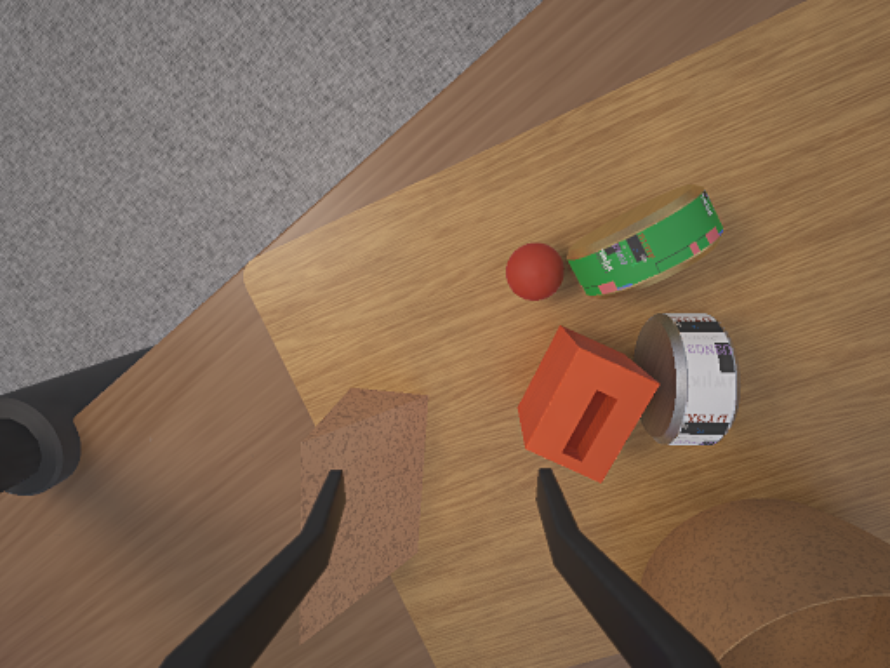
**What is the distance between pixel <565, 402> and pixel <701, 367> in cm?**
About 7.7 cm.

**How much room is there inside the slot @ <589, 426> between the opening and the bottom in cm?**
About 1.8 cm.

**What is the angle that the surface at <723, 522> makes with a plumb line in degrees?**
About 12 deg.

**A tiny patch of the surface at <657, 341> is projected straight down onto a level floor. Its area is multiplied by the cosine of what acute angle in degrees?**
About 90 deg.

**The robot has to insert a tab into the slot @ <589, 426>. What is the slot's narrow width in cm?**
About 1.4 cm.

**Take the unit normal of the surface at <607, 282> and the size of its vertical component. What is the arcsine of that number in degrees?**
About 39 deg.

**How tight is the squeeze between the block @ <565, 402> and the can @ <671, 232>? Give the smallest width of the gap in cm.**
About 2.9 cm.

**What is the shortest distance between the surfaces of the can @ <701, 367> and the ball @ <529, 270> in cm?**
About 6.2 cm.

